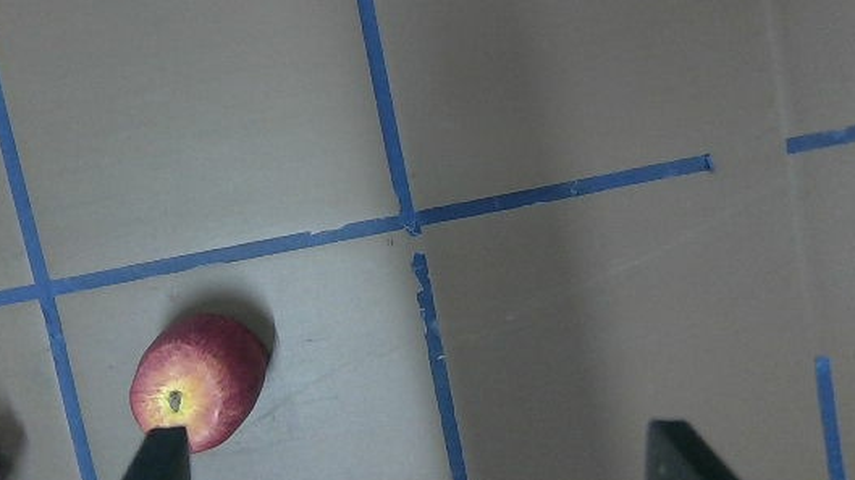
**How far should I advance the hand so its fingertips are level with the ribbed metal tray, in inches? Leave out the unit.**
can't see any ribbed metal tray

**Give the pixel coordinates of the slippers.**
not in the image

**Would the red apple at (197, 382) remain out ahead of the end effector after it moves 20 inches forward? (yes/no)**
no

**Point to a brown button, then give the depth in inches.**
not in frame

